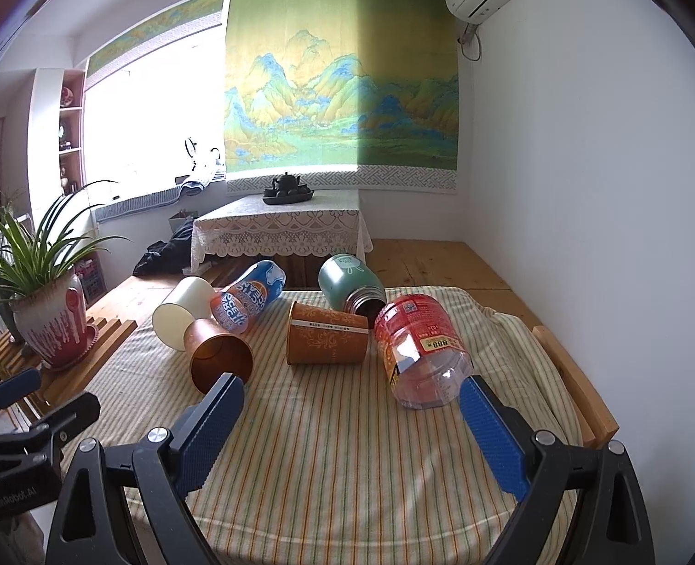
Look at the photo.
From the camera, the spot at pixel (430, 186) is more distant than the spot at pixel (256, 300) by 1264 millimetres.
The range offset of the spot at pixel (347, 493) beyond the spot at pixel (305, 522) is 25 millimetres.
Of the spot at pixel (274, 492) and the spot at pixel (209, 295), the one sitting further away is the spot at pixel (209, 295).
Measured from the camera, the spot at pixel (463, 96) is 1363 millimetres away.
